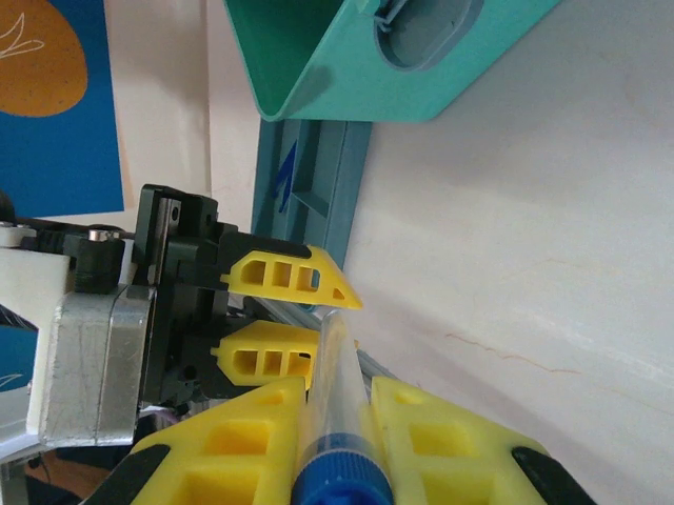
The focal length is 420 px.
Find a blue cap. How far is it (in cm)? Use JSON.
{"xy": [340, 478], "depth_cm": 5.2}
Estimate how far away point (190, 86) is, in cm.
68.2
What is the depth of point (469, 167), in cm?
27.4
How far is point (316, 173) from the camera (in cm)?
41.9
